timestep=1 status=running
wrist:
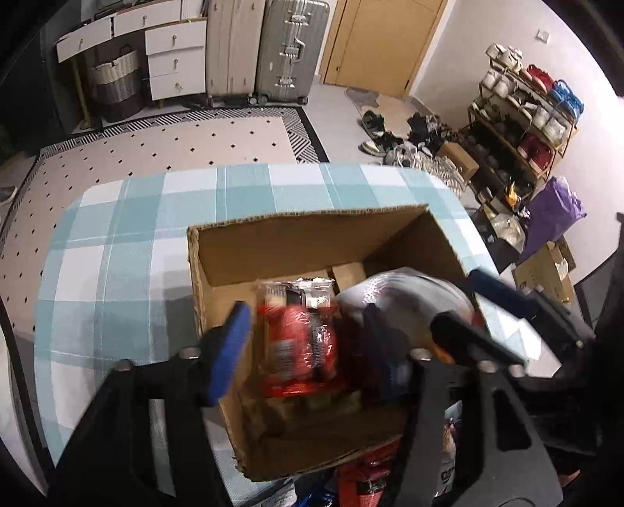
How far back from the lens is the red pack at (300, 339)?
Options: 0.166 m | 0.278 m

0.166 m

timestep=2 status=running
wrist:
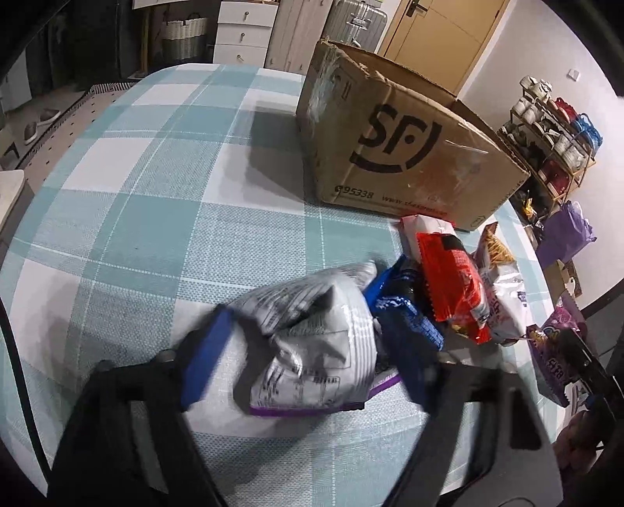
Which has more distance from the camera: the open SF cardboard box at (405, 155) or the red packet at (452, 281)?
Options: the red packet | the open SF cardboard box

the open SF cardboard box

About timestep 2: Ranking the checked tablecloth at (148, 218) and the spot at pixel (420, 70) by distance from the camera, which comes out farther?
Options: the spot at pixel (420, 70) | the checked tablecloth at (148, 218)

the spot at pixel (420, 70)

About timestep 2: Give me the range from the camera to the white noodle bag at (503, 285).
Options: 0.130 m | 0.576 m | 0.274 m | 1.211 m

0.130 m

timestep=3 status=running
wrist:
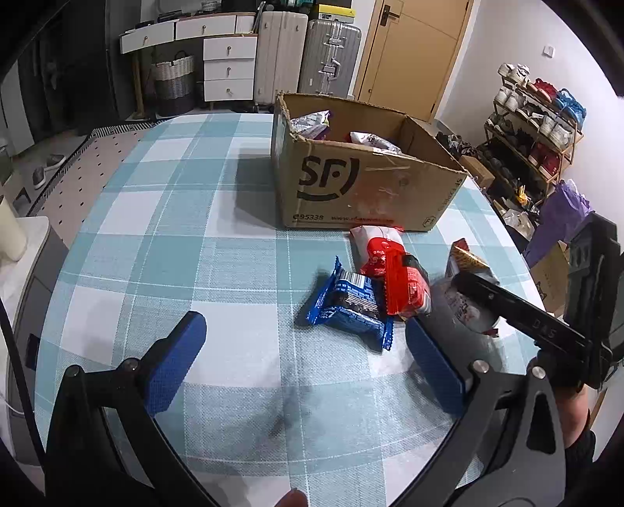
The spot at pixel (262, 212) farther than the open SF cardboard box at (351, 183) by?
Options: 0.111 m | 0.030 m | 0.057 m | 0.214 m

0.057 m

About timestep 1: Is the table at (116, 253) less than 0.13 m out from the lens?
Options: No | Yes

No

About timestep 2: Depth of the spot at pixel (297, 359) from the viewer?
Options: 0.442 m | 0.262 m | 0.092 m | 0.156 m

0.092 m

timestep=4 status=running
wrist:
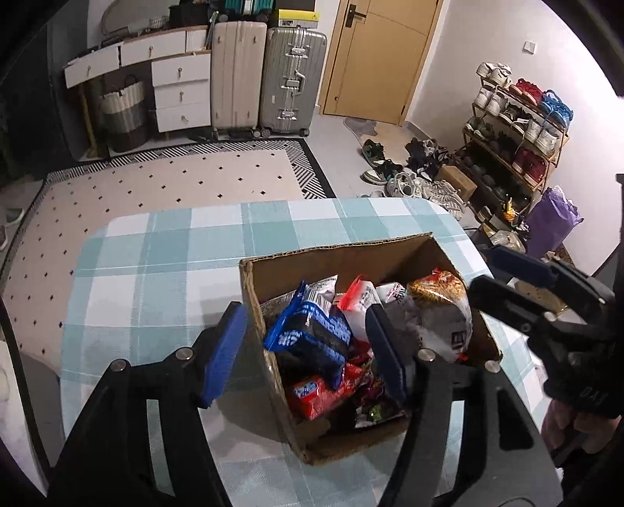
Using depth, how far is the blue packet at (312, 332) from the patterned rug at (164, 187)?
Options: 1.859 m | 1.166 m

1.166 m

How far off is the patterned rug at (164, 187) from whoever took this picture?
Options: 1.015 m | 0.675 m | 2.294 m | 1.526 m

1.015 m

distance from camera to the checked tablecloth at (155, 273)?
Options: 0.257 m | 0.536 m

0.257 m

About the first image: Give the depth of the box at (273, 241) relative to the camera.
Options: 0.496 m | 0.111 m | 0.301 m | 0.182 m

0.182 m

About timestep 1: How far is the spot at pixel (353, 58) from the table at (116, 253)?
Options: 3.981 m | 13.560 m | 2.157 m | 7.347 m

2.157 m

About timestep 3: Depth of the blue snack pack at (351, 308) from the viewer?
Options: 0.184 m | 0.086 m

0.184 m

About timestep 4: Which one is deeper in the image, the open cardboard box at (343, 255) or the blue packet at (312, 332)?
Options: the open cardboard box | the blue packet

the open cardboard box

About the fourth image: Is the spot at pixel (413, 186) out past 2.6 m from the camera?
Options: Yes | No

No

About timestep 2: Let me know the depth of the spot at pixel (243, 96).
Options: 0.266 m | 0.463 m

0.266 m

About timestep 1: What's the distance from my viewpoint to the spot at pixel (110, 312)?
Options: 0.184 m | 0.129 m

0.184 m

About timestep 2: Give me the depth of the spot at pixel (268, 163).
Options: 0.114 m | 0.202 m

0.202 m

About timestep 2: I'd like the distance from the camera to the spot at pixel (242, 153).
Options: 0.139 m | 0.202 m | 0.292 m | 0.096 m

0.202 m

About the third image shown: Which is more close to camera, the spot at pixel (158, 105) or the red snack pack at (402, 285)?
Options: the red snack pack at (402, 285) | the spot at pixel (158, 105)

the red snack pack at (402, 285)

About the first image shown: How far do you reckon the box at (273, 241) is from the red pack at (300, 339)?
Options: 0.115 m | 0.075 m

0.075 m

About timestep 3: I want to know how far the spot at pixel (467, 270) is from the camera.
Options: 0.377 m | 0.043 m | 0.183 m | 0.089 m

0.183 m

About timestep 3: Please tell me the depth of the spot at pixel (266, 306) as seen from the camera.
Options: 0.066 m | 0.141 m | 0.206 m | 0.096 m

0.206 m

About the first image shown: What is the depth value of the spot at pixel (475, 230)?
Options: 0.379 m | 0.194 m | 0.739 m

0.379 m

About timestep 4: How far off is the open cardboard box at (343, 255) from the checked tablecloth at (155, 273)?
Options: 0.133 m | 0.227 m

0.227 m

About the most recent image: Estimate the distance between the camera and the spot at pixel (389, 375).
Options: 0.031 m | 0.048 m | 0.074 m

0.074 m

